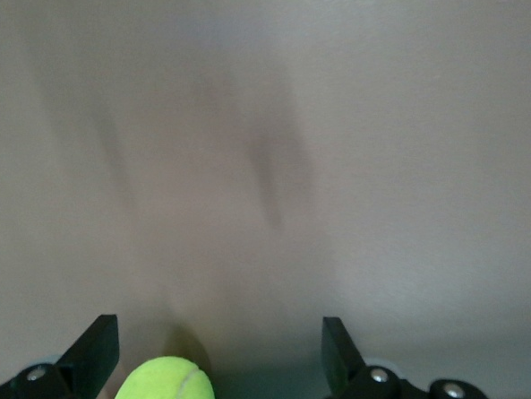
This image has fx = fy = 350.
From the current fingertip position, the tennis ball at <164, 385> is reached by moving 3.8 centimeters to the left, 5.6 centimeters down and 3.5 centimeters forward.
